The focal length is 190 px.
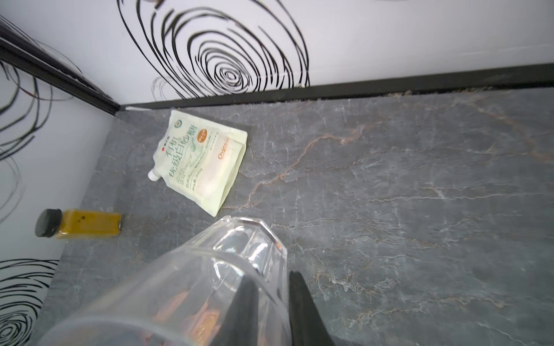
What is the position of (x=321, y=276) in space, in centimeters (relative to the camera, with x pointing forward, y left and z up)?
(23.0, -6.0, -11.6)

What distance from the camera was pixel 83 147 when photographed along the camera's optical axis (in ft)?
1.737

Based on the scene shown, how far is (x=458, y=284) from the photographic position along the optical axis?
18.3cm

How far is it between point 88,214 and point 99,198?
125mm

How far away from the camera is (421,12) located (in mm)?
202

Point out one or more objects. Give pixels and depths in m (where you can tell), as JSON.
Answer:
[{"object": "clear faceted glass", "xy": [209, 270]}, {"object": "white spouted pouch", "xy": [201, 162], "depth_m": 0.338}]

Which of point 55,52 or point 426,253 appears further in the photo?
point 55,52

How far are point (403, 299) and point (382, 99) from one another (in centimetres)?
21.8

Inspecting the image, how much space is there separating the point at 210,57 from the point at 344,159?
27.7 cm

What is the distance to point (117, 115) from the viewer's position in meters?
0.522

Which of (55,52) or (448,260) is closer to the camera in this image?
(448,260)

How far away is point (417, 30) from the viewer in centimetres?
21.7

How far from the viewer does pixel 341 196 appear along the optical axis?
0.801 feet

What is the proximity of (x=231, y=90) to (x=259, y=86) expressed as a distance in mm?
68

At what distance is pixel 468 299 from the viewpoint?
0.584ft

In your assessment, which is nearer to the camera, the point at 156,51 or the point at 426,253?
the point at 426,253

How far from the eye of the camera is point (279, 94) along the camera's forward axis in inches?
13.52

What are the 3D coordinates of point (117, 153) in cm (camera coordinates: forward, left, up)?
(47.5, 37.4, 4.3)
